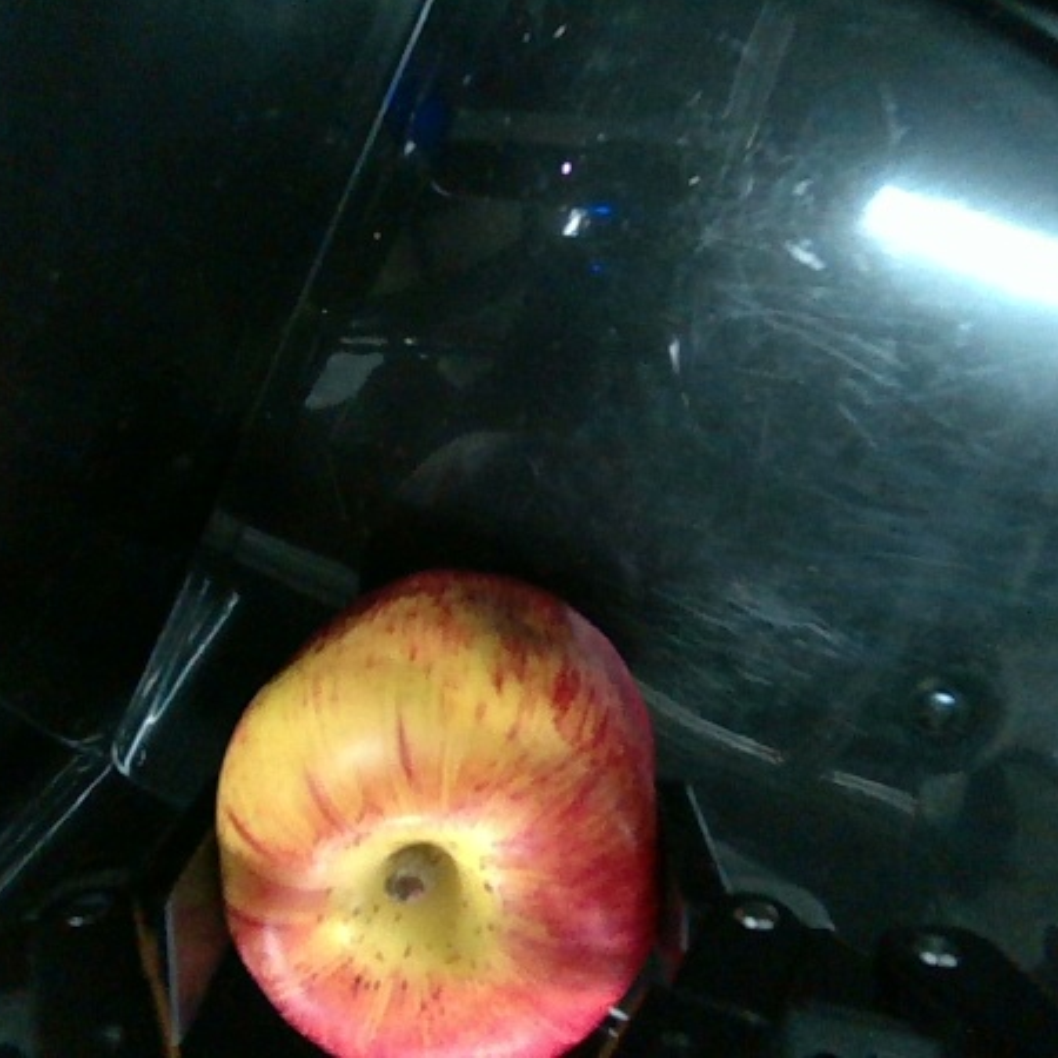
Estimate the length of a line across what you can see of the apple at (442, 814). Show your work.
Actual size ≈ 6.4 cm
Opposite edges: (217, 814), (654, 814)
Size in the image = 654 − 217 = 437 px
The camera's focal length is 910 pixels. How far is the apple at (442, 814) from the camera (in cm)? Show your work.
Distance = focal length × actual size / size in the image = 910 × 6.4 / 437 = 13.3 cm
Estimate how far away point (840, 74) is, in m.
0.146
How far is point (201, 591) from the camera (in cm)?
19.4
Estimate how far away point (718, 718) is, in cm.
19.1
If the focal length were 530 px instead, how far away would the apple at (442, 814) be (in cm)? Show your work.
Distance = focal length × actual size / size in the image = 530 × 6.4 / 437 = 7.8 cm
